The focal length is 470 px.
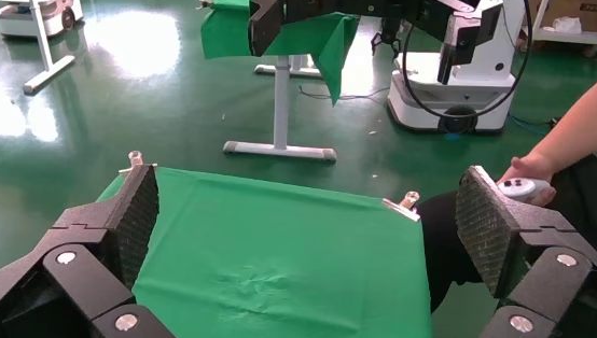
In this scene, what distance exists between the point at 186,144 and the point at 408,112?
1294 millimetres

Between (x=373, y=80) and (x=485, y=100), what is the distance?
1.03 meters

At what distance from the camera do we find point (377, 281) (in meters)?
0.75

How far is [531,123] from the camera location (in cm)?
303.7

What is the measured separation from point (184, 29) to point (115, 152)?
77.58 inches

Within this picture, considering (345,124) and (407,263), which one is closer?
(407,263)

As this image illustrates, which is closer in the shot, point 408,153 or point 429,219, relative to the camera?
point 429,219

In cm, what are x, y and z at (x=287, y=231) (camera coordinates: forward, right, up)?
(82.5, -2.1, -11.0)

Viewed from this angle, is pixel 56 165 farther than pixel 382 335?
Yes

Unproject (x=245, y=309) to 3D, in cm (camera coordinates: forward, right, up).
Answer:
(68.7, -7.9, -20.5)

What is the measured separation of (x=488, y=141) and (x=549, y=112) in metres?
0.67

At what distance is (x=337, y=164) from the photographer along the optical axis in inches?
100.60

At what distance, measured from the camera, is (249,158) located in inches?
100.22

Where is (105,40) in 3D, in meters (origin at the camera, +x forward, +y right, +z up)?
(3.786, -1.607, 1.069)

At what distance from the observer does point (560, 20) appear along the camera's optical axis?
12.634 feet

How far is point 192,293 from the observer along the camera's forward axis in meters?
0.71

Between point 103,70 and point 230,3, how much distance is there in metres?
1.92

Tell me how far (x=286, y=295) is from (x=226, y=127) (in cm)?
219.7

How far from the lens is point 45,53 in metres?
3.18

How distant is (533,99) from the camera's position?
332.4 cm

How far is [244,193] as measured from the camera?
0.90 meters
